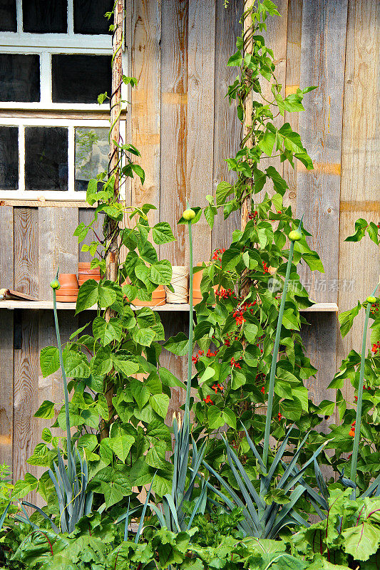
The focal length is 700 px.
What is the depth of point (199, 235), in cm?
307.0
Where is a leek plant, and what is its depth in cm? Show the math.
Pixel: (269, 486)
Edge pixels: (265, 536), (301, 221)
Apparent size = √((301 - 265)² + (536 - 221)²) = 317 px
Physical size ≈ 102.7 cm
Depth = focal length · physical size / apparent size = 700 · 102.7 / 317 = 226.8 cm
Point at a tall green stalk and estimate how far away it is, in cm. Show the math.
Pixel: (277, 345)
Edge pixels: (264, 465), (301, 219)
Apparent size = √((301 - 264)² + (465 - 219)²) = 249 px
Physical size ≈ 78.7 cm
Depth = focal length · physical size / apparent size = 700 · 78.7 / 249 = 221.2 cm
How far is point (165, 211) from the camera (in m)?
3.063
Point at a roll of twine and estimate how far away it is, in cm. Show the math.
Pixel: (178, 286)
Edge pixels: (176, 303), (181, 265)
Apparent size = √((181 - 176)² + (303 - 265)²) = 38 px
Physical size ≈ 16.4 cm
Depth = focal length · physical size / apparent size = 700 · 16.4 / 38 = 302.1 cm
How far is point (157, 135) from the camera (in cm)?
303.0
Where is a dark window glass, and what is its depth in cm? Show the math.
Pixel: (90, 154)
Edge pixels: (83, 190), (96, 127)
Apparent size = √((96 - 83)² + (190 - 127)²) = 64 px
Physical size ≈ 28.9 cm
Depth = focal length · physical size / apparent size = 700 · 28.9 / 64 = 316.1 cm
